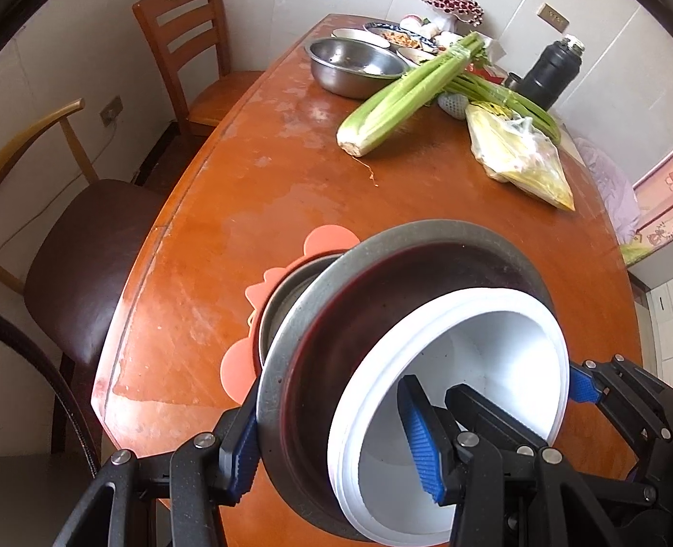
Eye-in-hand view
Seen from the camera, the point at (437,492) lies at a depth of 5.9 cm.
Seen from the camera, the point at (386,253) lies at a depth of 9.3 cm.
Seen from the camera, the point at (186,161) lies at a depth of 117.8 cm.
Seen from the camera, the point at (105,443) lies at a depth of 64.0 cm.
Seen from the camera, the point at (383,371) lies at a depth of 7.5 cm.
